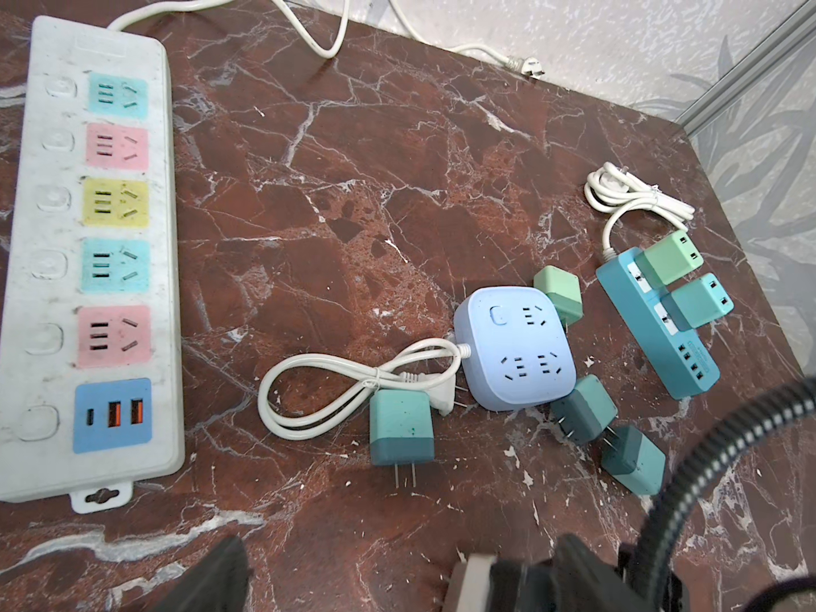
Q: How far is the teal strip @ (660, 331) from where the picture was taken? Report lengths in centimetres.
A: around 40.6 cm
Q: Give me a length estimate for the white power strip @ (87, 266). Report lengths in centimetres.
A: around 31.0 cm
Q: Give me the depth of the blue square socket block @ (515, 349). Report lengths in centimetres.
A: around 32.2 cm
